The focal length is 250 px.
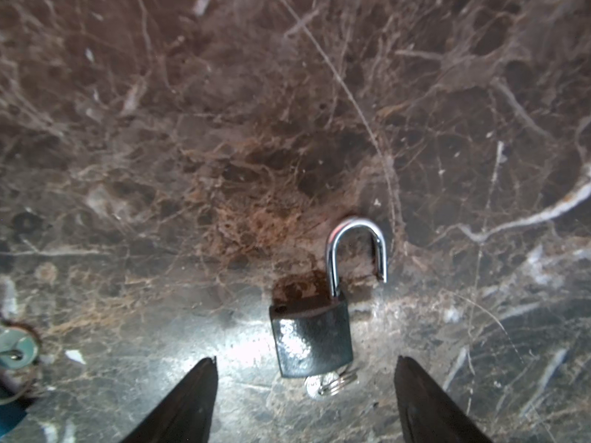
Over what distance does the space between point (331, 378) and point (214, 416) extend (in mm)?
59

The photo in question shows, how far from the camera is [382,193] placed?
0.099m

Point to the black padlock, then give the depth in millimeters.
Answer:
(312, 336), 100 millimeters

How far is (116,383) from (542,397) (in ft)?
0.704

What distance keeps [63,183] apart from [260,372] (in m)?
0.106

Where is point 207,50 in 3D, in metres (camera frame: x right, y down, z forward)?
(-0.029, -0.054, 0.087)

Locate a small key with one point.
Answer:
[327,381]

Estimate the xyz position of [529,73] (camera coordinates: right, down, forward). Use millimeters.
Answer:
(88, -52, 92)

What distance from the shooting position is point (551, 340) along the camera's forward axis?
0.386 ft

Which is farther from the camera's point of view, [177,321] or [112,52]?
[177,321]

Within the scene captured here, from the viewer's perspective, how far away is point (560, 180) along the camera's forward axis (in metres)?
0.101

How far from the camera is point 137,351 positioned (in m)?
0.110

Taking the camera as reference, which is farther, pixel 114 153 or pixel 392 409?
pixel 392 409

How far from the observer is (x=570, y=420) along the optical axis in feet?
0.426

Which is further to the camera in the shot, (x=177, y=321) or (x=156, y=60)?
(x=177, y=321)

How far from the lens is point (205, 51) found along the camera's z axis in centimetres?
8.7

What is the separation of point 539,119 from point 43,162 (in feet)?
0.610

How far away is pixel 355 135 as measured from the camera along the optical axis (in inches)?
3.71

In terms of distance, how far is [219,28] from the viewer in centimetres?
8.6
